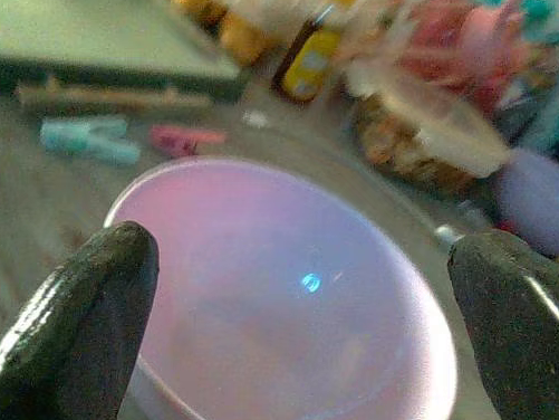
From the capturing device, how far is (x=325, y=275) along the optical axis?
217mm

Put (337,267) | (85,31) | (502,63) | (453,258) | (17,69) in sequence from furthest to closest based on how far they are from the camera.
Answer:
1. (502,63)
2. (85,31)
3. (17,69)
4. (337,267)
5. (453,258)

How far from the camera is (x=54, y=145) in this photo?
9.90 inches

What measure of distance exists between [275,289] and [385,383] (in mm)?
67

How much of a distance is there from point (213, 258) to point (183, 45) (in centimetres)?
26.4

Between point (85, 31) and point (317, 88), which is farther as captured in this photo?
point (317, 88)

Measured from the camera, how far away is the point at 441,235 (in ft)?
1.211

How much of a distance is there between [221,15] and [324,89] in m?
0.131

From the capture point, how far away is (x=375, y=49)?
0.492m

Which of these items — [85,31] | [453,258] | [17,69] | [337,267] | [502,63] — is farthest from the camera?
[502,63]

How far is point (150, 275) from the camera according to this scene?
0.306 feet

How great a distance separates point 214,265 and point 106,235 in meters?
0.123

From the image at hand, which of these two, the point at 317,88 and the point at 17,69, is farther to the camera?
the point at 317,88

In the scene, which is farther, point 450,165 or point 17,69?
point 450,165

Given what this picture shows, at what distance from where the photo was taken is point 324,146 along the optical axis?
412mm

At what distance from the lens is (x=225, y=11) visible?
1.518 feet

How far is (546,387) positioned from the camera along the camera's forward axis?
0.224ft

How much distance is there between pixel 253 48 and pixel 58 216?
30.3cm

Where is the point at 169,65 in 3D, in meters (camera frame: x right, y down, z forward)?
(-0.087, -0.114, 0.356)

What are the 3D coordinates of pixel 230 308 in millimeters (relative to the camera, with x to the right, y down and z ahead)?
(-24, 47, 213)

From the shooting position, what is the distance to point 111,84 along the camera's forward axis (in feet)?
1.033

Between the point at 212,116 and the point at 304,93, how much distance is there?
0.131 meters

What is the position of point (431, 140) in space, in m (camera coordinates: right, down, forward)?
(0.123, -0.057, 0.370)
